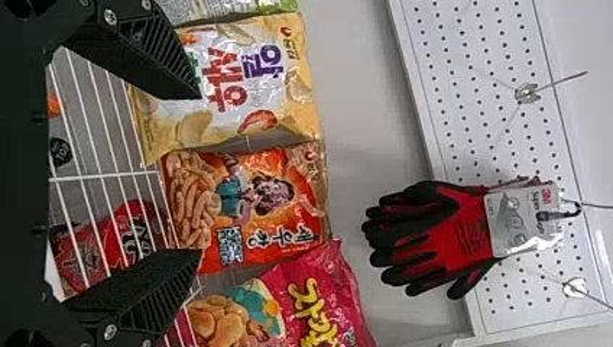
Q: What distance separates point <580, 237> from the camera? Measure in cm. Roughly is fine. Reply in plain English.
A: Around 43 cm.
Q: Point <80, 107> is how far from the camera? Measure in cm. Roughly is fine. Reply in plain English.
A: 46 cm, roughly.
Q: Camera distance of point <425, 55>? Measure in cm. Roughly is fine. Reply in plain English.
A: It's 43 cm away.
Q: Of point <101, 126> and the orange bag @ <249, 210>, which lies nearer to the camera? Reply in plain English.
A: The orange bag @ <249, 210>, by the look of it.
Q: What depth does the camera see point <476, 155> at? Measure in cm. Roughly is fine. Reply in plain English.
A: Point <476, 155> sits about 43 cm away.
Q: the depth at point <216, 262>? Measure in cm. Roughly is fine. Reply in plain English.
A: Looks like 41 cm.
